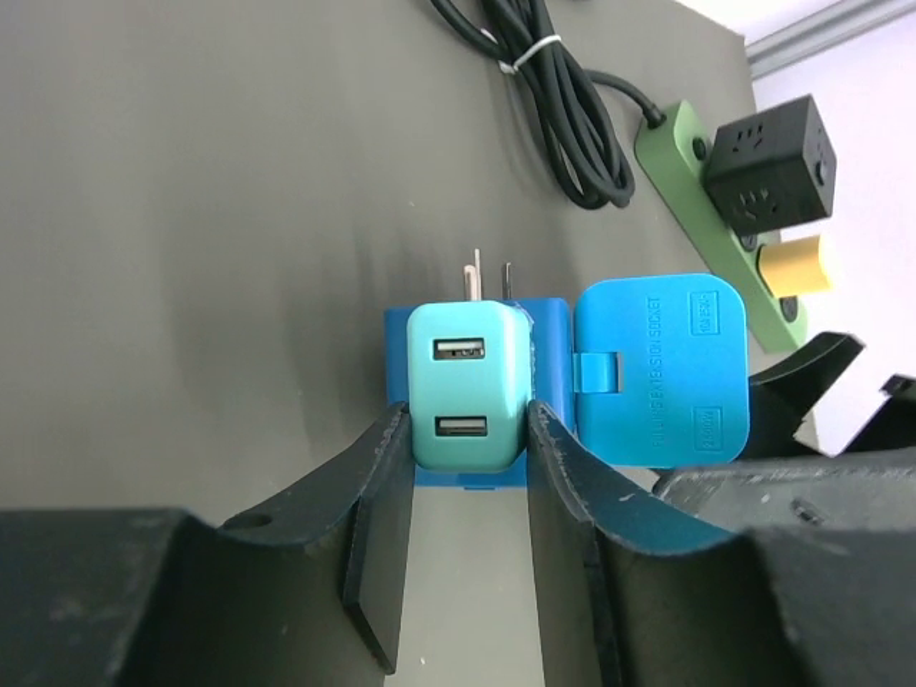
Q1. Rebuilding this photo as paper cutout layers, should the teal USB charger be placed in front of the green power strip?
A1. yes

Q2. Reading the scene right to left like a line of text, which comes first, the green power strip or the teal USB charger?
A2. the green power strip

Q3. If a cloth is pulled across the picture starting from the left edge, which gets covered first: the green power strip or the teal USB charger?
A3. the teal USB charger

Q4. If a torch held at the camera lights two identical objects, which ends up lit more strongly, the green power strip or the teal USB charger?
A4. the teal USB charger

